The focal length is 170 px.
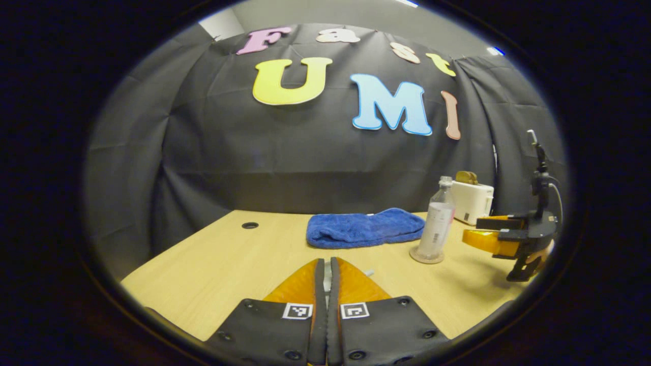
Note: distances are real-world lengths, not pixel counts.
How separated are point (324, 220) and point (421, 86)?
87.9 centimetres

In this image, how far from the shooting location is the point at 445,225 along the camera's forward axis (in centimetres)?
26.4

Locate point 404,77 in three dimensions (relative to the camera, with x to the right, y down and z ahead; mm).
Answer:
(402, -638, 569)

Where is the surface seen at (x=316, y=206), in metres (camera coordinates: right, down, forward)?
(-0.036, 0.085, 0.643)

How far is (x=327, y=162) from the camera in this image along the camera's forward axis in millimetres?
609

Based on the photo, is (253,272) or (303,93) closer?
(253,272)

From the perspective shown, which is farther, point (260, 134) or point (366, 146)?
point (366, 146)

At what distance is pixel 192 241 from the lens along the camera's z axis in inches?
12.52

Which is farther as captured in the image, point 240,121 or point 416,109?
point 416,109

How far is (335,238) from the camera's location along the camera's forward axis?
0.40m

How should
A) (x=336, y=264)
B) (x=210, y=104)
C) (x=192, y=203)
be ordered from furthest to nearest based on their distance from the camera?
(x=192, y=203)
(x=210, y=104)
(x=336, y=264)

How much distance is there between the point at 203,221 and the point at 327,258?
2.070ft

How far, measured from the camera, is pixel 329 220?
0.50m

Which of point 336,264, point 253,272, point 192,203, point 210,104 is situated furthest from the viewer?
point 192,203

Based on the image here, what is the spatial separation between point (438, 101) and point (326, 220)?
2.903 feet

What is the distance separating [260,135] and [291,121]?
0.435 ft

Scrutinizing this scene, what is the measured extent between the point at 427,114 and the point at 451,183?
0.56 metres

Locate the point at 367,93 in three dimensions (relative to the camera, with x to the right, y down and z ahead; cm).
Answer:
(18.4, -45.6, 57.3)

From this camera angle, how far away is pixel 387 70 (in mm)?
560

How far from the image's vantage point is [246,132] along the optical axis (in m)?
0.55

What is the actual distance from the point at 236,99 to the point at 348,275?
752 mm

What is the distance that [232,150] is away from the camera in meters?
0.55

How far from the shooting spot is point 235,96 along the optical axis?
1.675 ft
